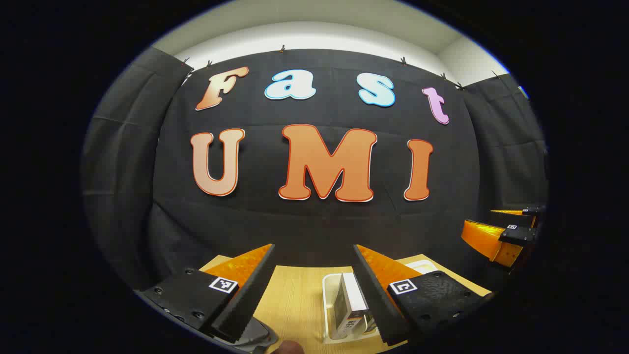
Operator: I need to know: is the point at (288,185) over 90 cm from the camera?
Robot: Nope.
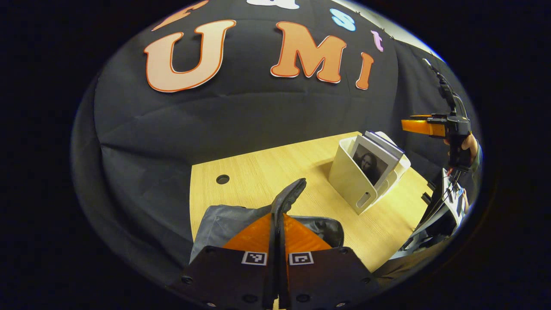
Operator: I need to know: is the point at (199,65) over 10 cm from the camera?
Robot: Yep.
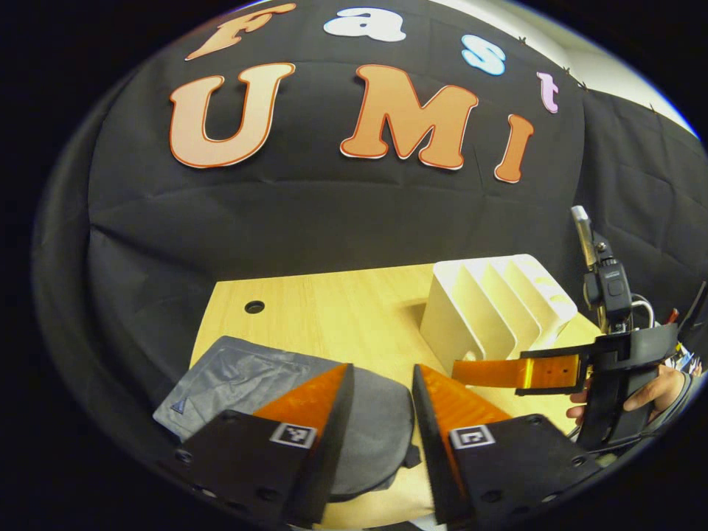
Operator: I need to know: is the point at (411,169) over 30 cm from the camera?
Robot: Yep.
